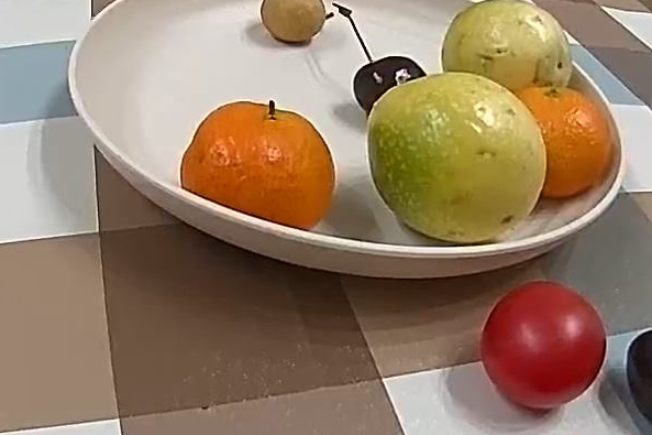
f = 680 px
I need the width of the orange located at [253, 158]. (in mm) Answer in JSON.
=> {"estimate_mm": 45}
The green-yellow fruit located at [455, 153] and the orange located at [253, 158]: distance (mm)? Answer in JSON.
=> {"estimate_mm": 61}
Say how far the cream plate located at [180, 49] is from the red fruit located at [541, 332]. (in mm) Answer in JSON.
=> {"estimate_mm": 199}
